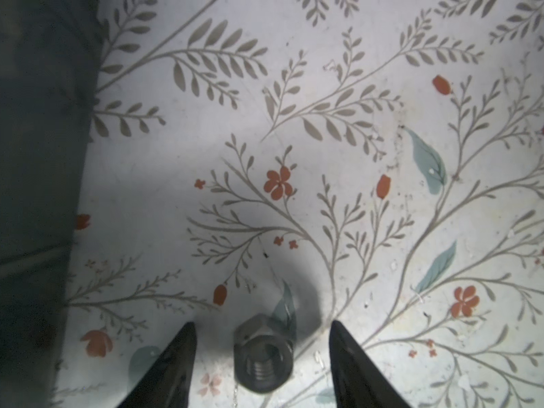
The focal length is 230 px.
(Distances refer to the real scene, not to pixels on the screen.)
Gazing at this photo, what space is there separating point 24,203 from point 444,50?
0.541 feet

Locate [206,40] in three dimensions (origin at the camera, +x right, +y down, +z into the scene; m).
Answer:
(-0.026, -0.061, 0.090)

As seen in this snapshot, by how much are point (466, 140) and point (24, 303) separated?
0.180m

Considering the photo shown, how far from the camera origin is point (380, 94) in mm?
103

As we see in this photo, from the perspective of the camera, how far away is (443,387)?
0.117 meters

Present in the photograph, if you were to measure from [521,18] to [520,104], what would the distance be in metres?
0.036

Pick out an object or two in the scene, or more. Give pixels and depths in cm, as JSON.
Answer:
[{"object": "lone hex nut", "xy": [262, 356], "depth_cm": 9.8}]

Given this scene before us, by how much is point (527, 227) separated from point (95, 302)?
202 mm

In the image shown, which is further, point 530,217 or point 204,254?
point 530,217

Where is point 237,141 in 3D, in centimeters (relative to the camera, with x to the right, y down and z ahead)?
(-1.4, -2.4, 9.5)

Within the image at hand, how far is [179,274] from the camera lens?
0.309 ft

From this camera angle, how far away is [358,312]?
10.8cm

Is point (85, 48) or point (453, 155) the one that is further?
point (453, 155)

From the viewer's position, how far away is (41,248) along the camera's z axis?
69mm

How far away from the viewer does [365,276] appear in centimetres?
10.7

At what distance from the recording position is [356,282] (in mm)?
107

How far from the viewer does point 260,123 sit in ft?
0.314
